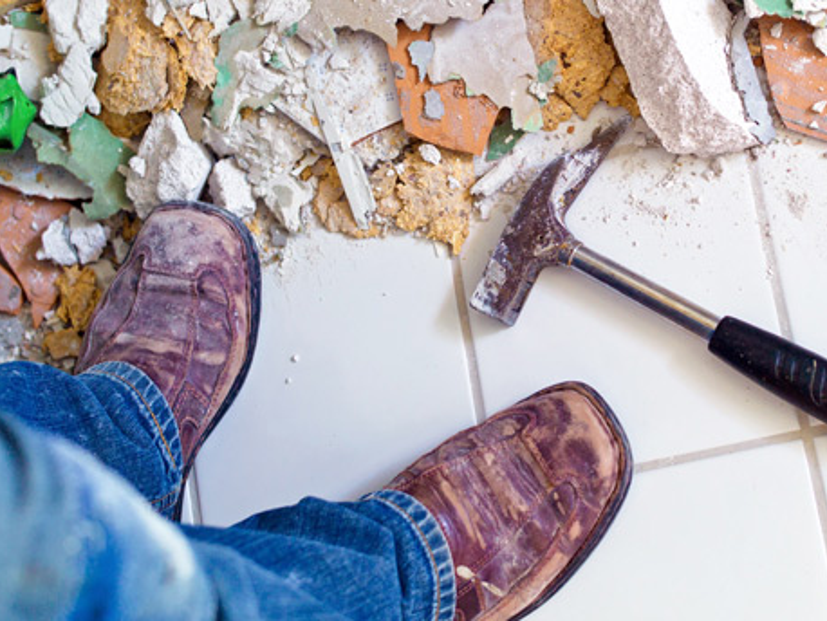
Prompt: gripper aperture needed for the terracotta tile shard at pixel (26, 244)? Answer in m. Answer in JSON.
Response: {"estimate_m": 0.053}

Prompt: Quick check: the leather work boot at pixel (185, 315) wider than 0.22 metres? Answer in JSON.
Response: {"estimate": false}

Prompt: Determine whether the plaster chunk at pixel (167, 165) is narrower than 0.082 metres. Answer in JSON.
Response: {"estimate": true}

